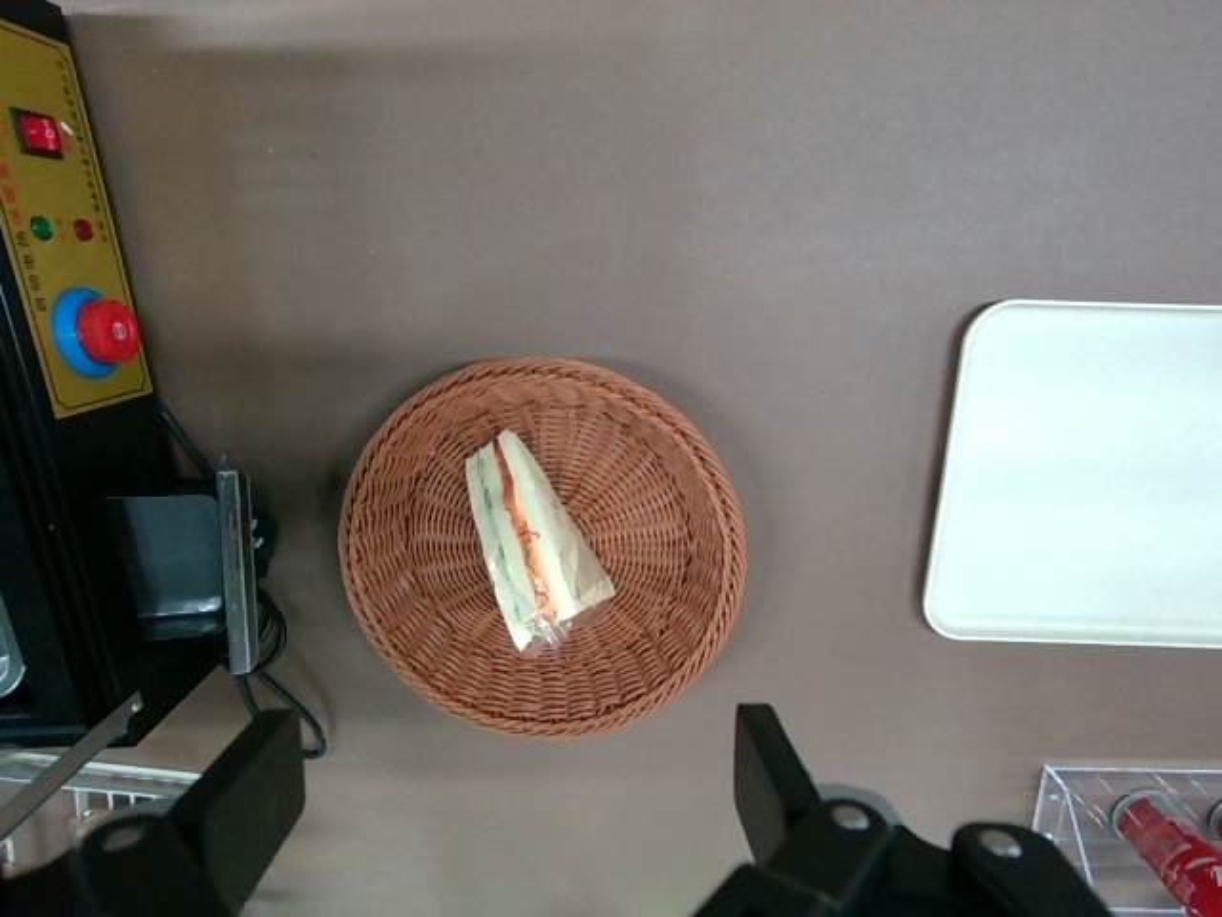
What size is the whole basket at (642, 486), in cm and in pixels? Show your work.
Actual size ≈ 28.9 cm
Edges: (340, 547), (743, 547)
Size in pixels = 743 - 340 = 403 px
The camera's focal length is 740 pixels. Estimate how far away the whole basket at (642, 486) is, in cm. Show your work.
Depth = focal length × actual size / size in pixels = 740 × 28.9 / 403 = 53.1 cm
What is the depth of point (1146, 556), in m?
0.575
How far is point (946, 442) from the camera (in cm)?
55.5
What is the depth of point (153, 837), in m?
0.099
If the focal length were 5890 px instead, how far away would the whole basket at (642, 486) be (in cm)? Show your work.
Depth = focal length × actual size / size in pixels = 5890 × 28.9 / 403 = 422.4 cm
